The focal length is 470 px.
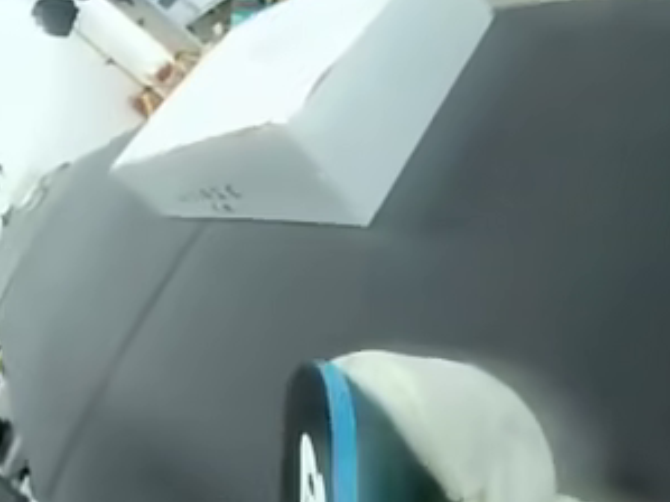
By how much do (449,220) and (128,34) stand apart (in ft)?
16.363

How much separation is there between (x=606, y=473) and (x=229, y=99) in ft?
1.248

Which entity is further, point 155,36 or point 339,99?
point 155,36

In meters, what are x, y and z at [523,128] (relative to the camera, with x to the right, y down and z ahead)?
(0.130, -0.091, 0.309)

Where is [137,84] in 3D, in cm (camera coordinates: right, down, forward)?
(-197.5, -182.9, 443.6)

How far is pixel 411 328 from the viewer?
0.861ft

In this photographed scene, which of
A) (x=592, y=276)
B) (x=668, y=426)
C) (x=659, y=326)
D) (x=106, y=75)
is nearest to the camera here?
(x=668, y=426)

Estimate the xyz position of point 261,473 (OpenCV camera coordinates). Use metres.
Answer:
(-0.044, 0.132, 0.259)

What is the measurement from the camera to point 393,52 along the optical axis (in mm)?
340

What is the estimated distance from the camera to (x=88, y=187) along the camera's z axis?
1186 millimetres

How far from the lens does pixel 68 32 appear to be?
366.3 centimetres

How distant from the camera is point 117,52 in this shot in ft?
13.789

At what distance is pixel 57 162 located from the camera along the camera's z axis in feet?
13.034

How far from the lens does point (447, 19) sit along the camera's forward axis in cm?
38.1

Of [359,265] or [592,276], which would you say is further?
[359,265]

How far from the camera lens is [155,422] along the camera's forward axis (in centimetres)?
35.7

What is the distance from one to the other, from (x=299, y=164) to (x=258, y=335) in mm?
126

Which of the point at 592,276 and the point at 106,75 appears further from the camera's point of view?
the point at 106,75

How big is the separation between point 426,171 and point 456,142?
3.4 centimetres

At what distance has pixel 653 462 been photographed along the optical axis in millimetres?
146

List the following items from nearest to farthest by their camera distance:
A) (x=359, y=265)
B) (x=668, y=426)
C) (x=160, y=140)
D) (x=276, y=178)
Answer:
(x=668, y=426)
(x=359, y=265)
(x=276, y=178)
(x=160, y=140)

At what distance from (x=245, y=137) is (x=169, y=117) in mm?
237

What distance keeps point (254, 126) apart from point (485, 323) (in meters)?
0.192
